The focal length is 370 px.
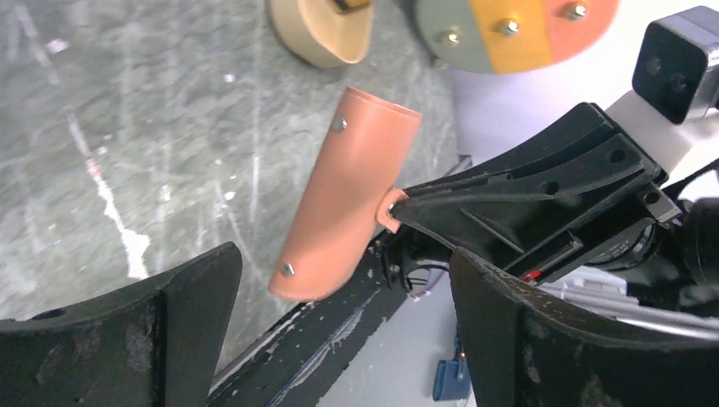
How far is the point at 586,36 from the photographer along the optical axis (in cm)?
46.2

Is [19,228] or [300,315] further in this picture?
[300,315]

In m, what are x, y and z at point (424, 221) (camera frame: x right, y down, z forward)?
(0.037, 0.009, 0.204)

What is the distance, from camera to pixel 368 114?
156mm

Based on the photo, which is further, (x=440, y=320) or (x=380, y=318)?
(x=440, y=320)

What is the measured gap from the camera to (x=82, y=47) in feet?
0.699

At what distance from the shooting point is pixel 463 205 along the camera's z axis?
198 millimetres

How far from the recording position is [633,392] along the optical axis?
5.4cm

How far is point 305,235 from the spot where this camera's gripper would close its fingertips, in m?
0.031

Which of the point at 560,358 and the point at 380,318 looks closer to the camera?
the point at 560,358

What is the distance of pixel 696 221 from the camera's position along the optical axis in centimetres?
21.1

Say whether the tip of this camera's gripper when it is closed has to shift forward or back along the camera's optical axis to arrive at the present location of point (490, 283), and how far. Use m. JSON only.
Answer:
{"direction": "back", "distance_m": 0.046}

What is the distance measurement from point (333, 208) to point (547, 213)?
11.8cm

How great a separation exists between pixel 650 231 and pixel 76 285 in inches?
13.68

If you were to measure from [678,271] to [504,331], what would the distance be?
0.228m

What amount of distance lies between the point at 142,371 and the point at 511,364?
0.287 ft

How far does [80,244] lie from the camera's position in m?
0.219

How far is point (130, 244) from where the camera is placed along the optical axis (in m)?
0.241

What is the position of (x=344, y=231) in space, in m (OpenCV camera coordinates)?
(-0.007, 0.013, 0.178)

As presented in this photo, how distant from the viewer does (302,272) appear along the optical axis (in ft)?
0.579

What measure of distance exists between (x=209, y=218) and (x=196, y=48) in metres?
0.128

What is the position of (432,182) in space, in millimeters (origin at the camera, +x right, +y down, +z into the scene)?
(42, -13, 206)

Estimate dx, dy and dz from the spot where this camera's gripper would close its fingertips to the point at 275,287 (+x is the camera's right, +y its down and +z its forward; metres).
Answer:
(-0.034, 0.023, 0.030)

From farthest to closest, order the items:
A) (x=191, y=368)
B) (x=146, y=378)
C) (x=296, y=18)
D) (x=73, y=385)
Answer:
(x=296, y=18) → (x=191, y=368) → (x=146, y=378) → (x=73, y=385)

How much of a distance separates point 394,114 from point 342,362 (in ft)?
1.181

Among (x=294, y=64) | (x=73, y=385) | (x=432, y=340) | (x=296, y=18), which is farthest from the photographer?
(x=432, y=340)

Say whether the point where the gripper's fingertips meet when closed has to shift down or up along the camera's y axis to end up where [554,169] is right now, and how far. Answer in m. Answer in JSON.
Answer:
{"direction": "up", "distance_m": 0.037}
